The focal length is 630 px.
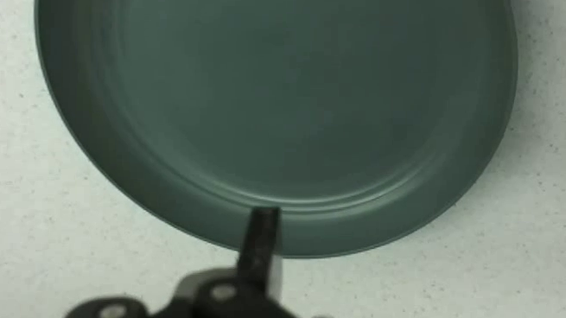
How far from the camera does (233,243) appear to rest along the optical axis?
420 millimetres

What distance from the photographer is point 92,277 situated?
507 millimetres

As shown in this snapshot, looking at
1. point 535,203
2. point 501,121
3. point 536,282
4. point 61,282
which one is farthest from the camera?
point 61,282

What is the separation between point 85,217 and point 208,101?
0.150m

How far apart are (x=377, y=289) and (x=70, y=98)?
246mm

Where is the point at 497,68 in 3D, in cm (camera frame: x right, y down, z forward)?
(11.5, -4.8, 33.1)

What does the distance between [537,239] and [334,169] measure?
14.3cm

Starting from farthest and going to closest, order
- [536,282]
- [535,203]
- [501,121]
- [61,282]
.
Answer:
[61,282] → [536,282] → [535,203] → [501,121]

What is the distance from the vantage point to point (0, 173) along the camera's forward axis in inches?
18.02

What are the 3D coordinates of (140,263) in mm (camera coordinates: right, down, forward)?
(-107, 79, 488)

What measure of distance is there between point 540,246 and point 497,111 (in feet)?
0.399

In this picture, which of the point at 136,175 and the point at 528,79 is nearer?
the point at 528,79

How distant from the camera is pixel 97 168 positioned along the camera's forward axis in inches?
15.84

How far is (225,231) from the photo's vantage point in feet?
1.383

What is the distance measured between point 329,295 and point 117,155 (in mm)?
186

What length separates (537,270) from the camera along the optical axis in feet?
1.383

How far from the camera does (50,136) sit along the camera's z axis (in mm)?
430

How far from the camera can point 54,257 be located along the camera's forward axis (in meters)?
0.500

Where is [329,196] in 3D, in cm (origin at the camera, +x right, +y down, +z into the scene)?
(3.0, 2.4, 40.7)

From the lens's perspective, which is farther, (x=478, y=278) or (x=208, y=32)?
(x=478, y=278)

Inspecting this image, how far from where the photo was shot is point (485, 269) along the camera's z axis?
16.94 inches

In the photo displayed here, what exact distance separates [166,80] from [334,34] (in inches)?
4.20

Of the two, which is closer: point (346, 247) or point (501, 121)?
point (501, 121)
